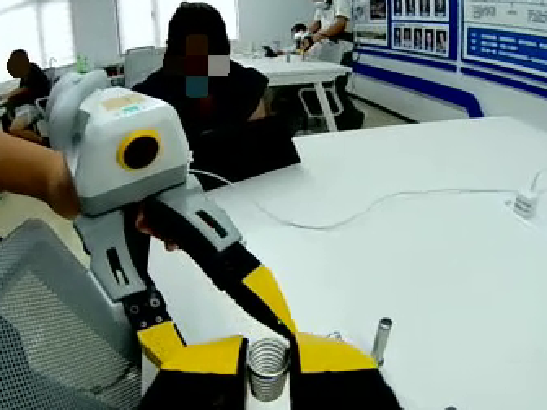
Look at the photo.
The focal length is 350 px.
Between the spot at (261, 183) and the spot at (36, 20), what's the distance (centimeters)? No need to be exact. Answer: around 482 cm
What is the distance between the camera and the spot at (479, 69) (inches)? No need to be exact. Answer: around 90 in
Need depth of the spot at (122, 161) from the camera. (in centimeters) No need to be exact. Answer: around 18 cm
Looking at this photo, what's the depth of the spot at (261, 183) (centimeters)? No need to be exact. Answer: around 64 cm
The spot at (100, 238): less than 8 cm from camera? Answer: no
